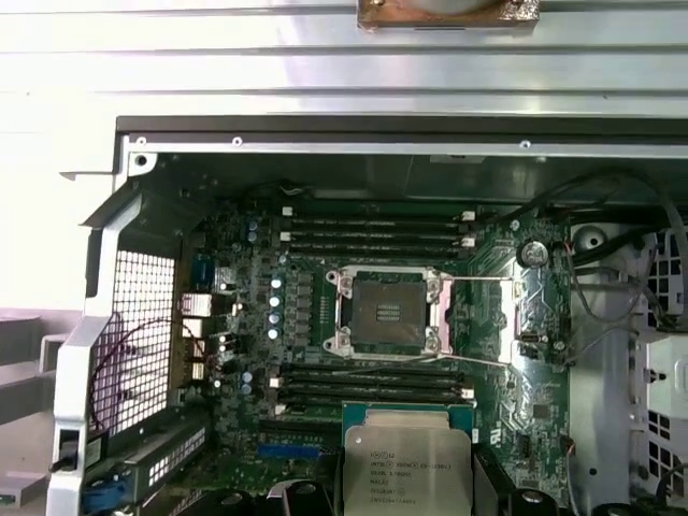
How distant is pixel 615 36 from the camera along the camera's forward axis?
1.184ft

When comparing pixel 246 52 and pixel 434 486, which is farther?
pixel 246 52

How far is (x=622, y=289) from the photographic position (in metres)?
0.342

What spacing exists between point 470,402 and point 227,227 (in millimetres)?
239

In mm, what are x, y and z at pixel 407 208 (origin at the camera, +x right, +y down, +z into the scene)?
(50, -45, 345)

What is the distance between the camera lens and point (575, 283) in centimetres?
31.5

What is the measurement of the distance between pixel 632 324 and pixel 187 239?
360 millimetres

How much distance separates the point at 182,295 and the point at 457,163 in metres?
0.221

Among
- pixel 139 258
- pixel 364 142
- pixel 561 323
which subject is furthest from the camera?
pixel 561 323

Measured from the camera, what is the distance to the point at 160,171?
8.93 inches

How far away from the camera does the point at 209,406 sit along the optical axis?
34.7cm

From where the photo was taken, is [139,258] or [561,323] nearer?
[139,258]

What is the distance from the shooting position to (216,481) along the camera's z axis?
282 millimetres

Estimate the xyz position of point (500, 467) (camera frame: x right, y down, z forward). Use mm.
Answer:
(44, 58, 121)

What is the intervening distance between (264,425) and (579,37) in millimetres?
421

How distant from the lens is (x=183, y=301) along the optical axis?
0.323 metres

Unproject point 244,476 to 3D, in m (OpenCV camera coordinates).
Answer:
(-0.070, 0.147, 0.292)

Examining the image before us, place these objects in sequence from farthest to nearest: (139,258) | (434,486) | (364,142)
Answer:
(139,258) > (364,142) > (434,486)

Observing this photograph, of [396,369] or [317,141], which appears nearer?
[317,141]

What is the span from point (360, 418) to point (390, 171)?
0.167 metres

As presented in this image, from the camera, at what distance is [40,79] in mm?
404

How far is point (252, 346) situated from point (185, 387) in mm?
60

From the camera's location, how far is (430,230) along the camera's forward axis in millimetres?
339
